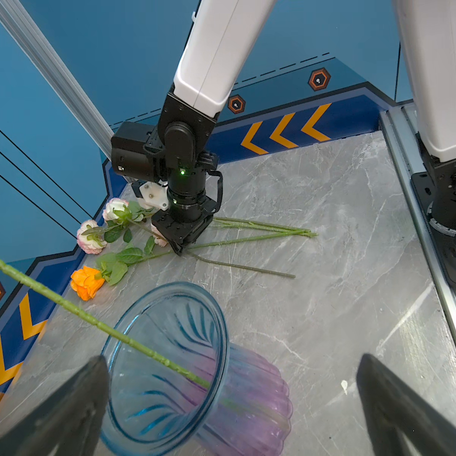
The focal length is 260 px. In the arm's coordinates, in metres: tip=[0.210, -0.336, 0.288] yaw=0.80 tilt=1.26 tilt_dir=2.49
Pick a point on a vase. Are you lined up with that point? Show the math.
Vase: at (163, 410)
Where the gripper would land, going straight down: (320, 450)
Offset right in the picture ≈ -0.085 m
Offset up in the picture ≈ 0.010 m
Picture right, in the arm's axes = (cos(yaw), sin(yaw)) = (cos(0.80), sin(0.80)) = (0.697, 0.717)
Picture up, in the arm's axes = (-sin(yaw), cos(yaw)) = (-0.717, 0.697)
Move = offset right × picture right + offset up × picture up = -0.085 × (0.697, 0.717) + 0.010 × (-0.717, 0.697) = (-0.066, -0.054) m
New position = tip + move = (0.210, -0.336) + (-0.066, -0.054) = (0.144, -0.390) m
Distance to move = √((-0.066)² + (-0.054)²) = 0.085 m
Lined up (within 0.02 m)? 0.085 ≥ 0.02, so no
